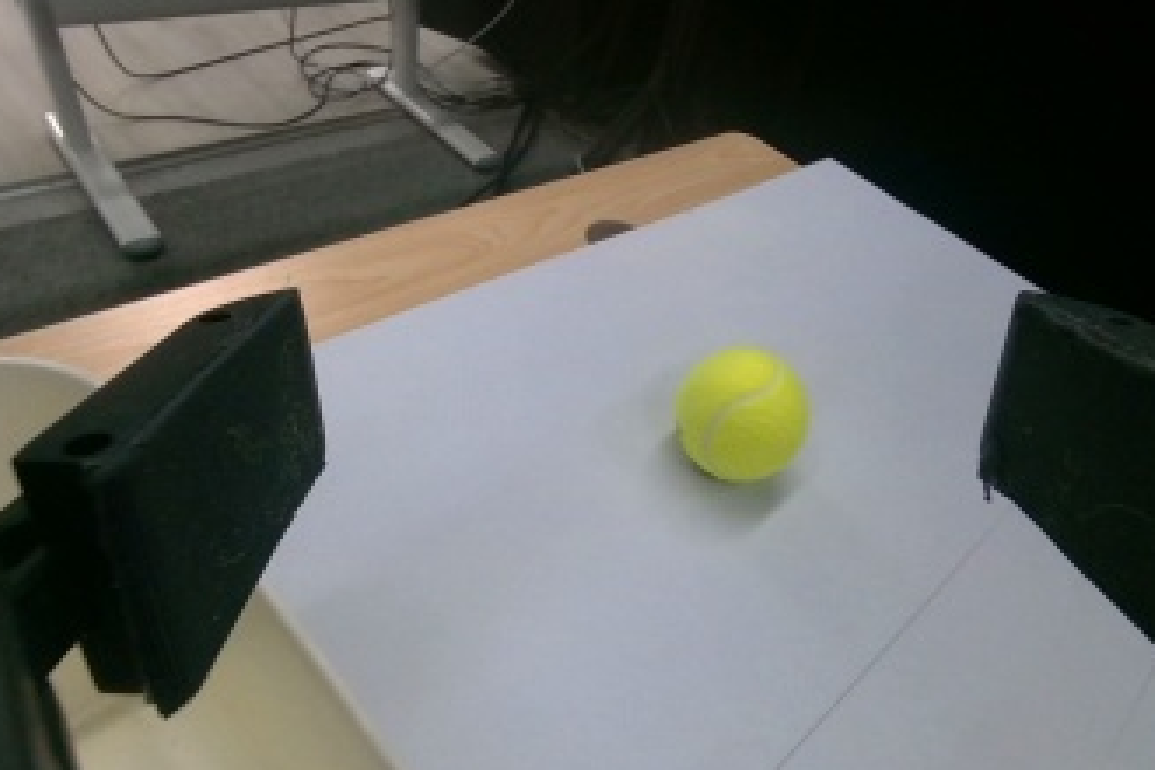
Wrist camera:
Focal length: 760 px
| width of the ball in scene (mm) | 65 |
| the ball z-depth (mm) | 348 |
